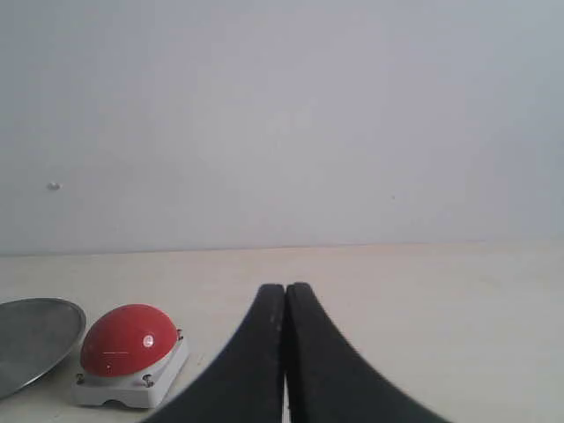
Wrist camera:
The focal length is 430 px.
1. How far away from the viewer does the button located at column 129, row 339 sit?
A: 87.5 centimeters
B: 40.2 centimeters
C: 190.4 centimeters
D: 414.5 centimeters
B
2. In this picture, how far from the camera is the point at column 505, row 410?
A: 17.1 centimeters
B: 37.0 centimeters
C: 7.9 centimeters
B
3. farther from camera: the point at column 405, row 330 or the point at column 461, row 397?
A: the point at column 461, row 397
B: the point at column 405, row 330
B
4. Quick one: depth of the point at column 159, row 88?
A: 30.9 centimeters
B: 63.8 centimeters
B
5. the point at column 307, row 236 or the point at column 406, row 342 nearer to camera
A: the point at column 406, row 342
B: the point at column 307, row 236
A
